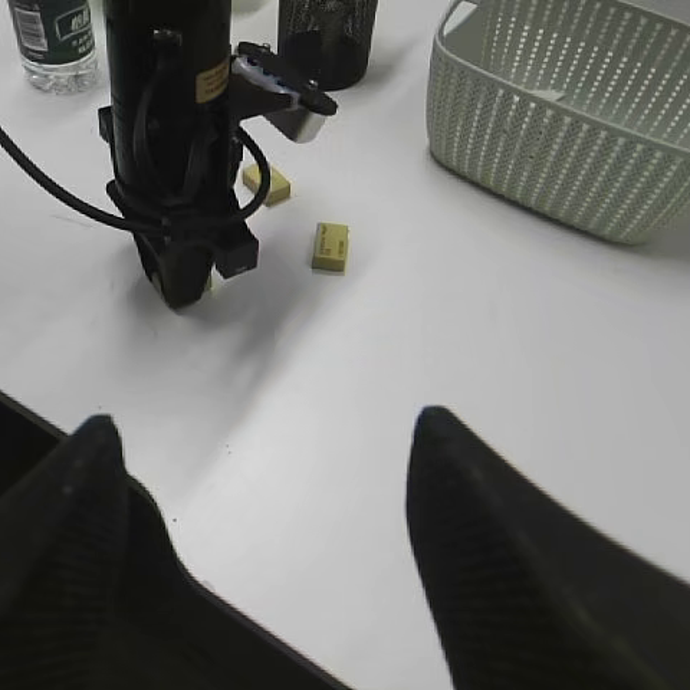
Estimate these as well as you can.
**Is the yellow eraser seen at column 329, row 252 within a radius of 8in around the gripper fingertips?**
no

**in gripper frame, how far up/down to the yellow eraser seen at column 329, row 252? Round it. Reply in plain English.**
The up/down move of the end effector in its own frame that lines it up with the yellow eraser seen at column 329, row 252 is 3in down.

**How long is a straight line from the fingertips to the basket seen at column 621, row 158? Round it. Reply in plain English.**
The gap from the gripper tips to the basket is around 15in.

